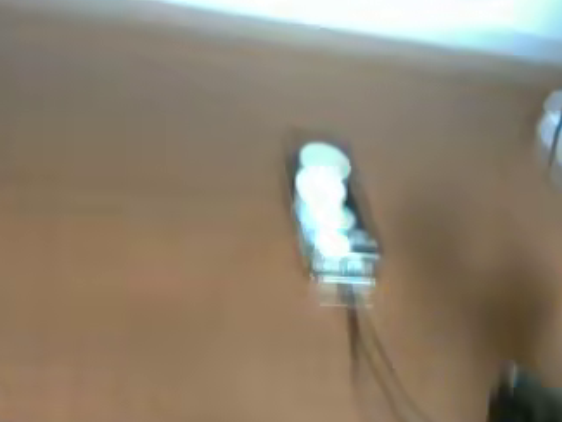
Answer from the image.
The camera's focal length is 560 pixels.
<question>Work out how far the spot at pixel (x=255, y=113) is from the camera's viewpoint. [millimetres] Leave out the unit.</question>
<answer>659</answer>
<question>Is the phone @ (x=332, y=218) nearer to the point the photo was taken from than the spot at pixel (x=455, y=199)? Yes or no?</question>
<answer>yes</answer>
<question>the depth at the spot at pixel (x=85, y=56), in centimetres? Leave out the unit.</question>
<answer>64.1</answer>
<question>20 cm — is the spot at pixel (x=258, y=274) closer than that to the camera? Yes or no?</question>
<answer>no</answer>
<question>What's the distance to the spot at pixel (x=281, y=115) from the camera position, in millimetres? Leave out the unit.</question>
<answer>672</answer>
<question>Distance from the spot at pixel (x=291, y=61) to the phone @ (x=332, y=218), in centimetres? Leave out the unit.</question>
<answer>29.4</answer>
